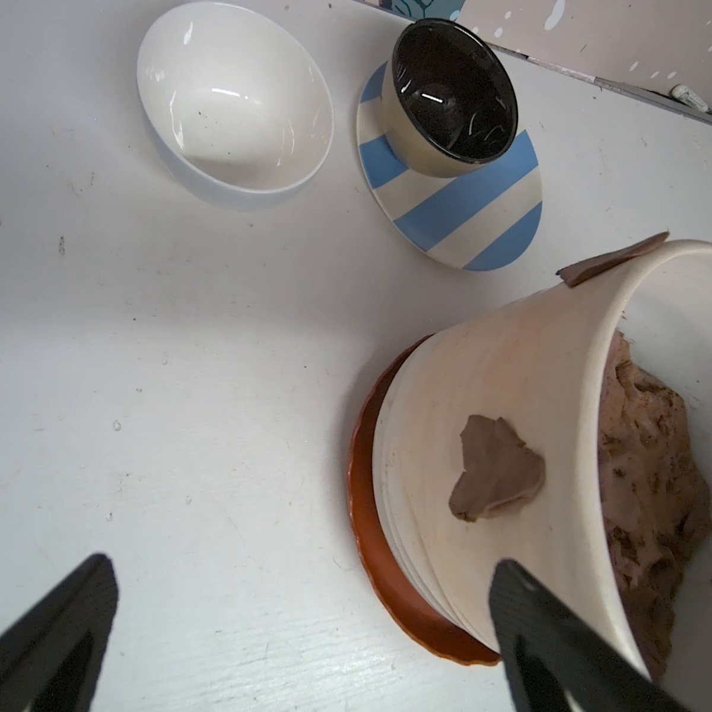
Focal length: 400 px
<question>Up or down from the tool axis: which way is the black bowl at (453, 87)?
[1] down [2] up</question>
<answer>2</answer>
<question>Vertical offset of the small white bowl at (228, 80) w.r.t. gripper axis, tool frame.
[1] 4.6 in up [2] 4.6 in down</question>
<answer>1</answer>
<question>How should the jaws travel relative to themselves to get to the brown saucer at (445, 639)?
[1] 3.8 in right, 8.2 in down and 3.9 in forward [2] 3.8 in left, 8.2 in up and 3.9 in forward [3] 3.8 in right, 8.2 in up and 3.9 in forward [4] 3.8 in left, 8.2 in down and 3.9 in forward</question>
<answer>1</answer>
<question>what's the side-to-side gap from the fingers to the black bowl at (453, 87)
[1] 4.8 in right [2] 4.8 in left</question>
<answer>1</answer>
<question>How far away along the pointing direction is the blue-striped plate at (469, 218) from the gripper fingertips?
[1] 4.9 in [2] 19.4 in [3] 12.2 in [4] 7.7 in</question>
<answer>3</answer>
